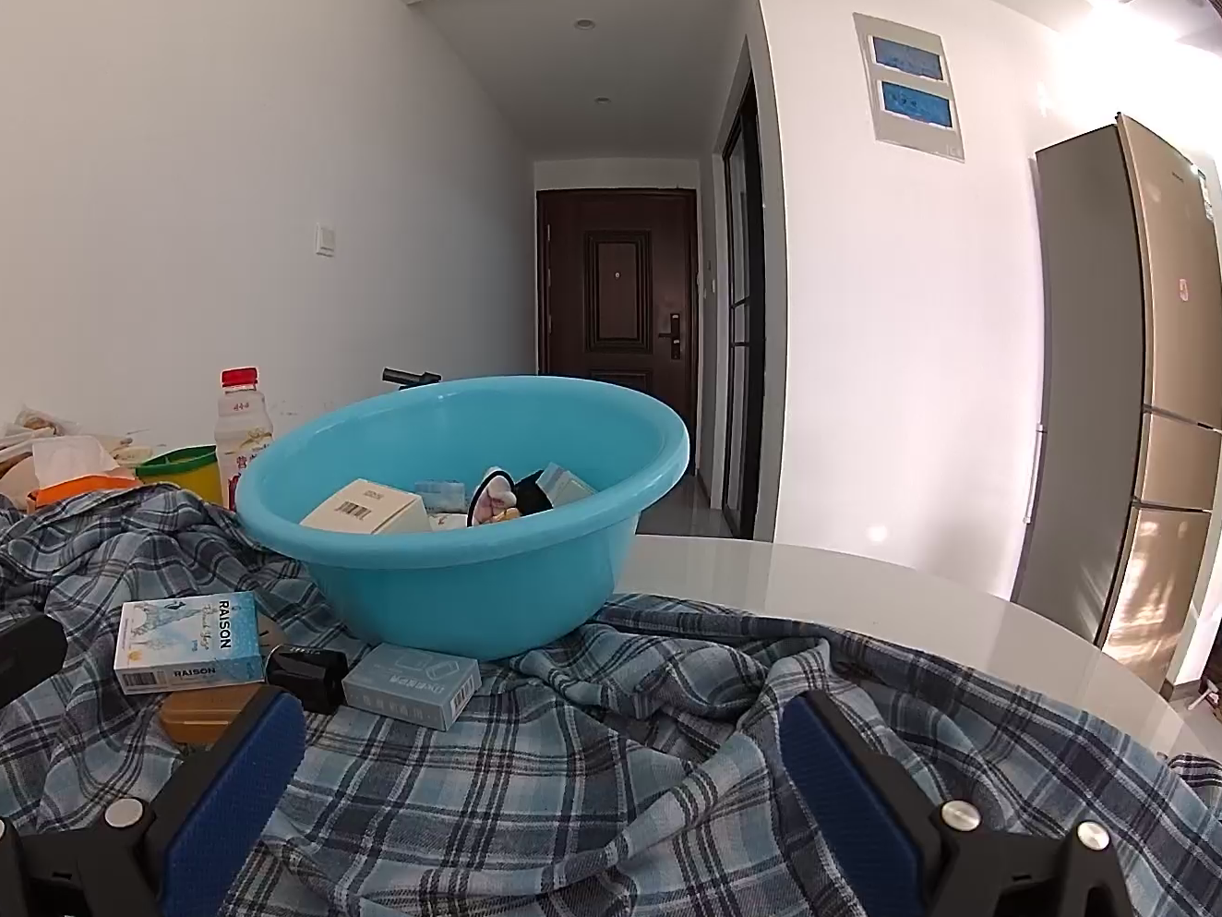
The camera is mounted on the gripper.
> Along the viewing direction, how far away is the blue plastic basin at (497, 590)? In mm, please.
about 296 millimeters
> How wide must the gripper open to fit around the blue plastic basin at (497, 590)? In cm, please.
about 20 centimeters
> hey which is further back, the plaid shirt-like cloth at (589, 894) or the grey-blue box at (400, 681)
the grey-blue box
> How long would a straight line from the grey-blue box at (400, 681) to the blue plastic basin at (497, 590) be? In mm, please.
about 73 millimeters
